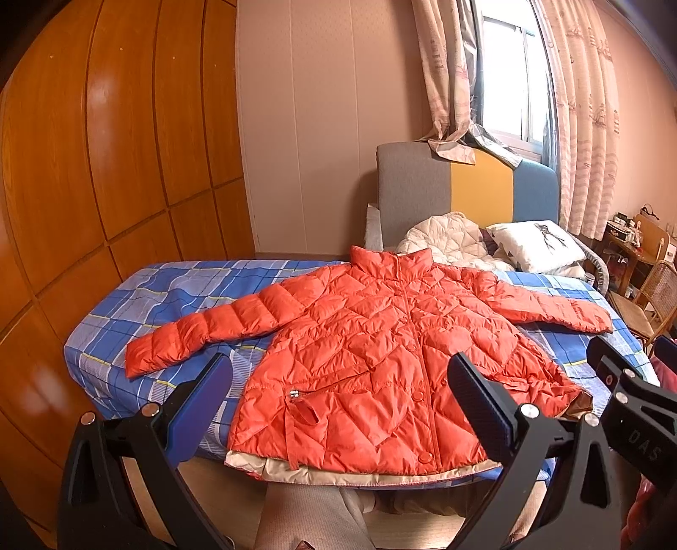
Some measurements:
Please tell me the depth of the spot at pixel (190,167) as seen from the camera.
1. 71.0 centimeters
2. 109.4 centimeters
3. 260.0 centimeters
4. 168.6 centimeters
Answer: 2
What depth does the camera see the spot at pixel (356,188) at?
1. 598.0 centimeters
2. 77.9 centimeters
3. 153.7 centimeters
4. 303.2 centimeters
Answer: 3
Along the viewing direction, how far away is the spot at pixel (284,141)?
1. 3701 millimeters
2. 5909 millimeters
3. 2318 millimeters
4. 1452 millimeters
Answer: 4
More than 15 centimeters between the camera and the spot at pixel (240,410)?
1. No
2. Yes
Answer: 2
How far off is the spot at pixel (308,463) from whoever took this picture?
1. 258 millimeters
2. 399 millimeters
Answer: 1
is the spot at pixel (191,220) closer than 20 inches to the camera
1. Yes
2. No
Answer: 2
